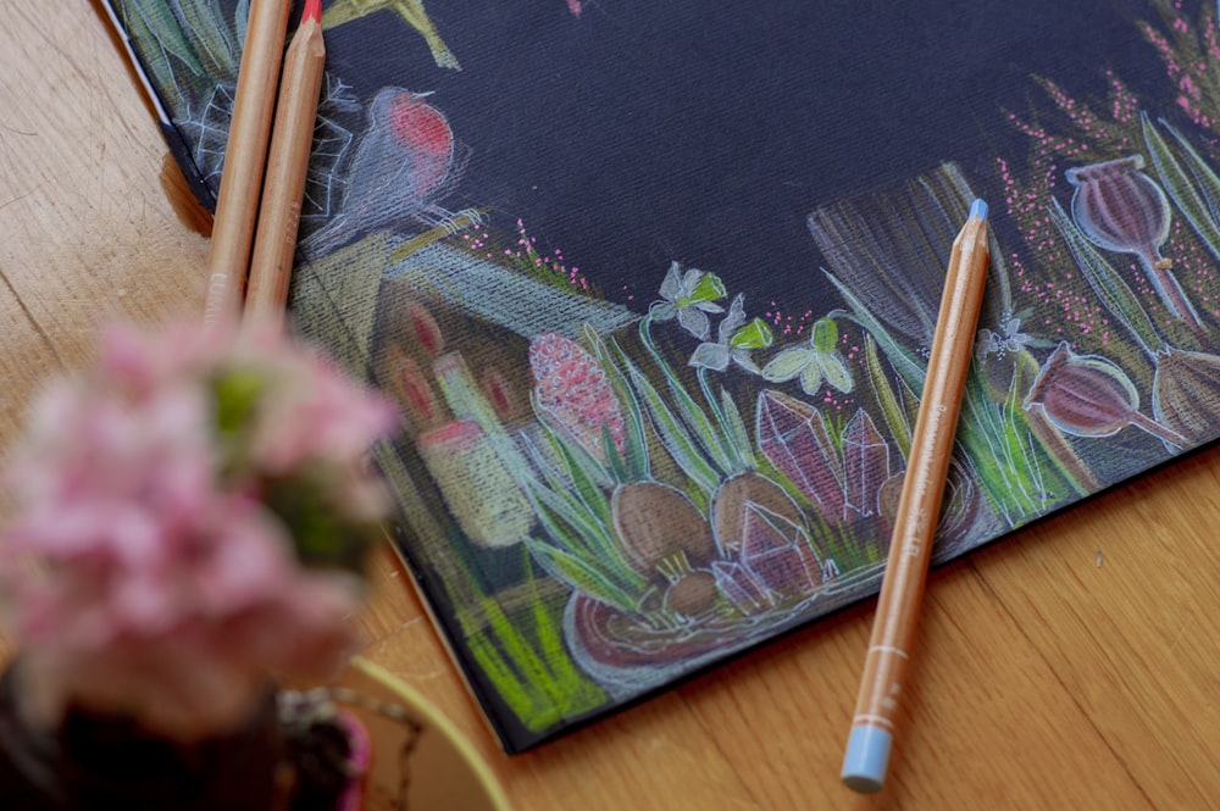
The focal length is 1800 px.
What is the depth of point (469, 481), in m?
0.464
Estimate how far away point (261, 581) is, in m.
0.283
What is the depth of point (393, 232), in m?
0.489
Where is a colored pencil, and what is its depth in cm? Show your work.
Pixel: (920, 512)
Endpoints: (861, 790), (979, 200)
Size in the image = √((979 − 861)² + (790 − 200)²) = 602 px
Actual size ≈ 15.5 cm
Distance = focal length × actual size / size in the image = 1800 × 15.5 / 602 = 46.3 cm
